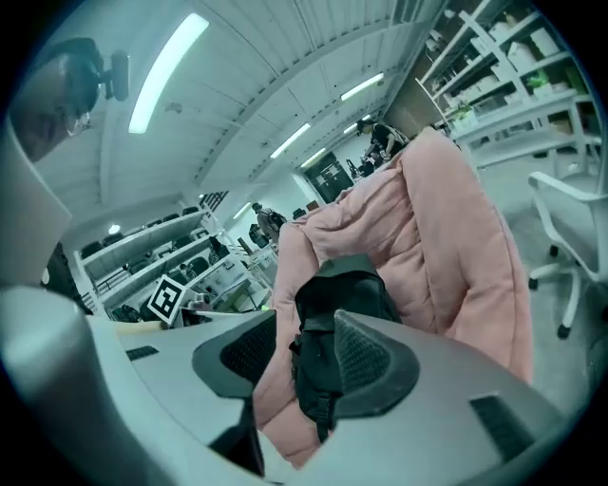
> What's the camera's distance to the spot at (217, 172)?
about 2.95 m
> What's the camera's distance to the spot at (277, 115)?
about 2.50 m
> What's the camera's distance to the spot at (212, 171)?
about 2.63 m
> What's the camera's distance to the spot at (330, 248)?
about 0.47 m
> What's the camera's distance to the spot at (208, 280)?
about 2.12 m
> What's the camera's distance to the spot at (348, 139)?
about 4.85 m
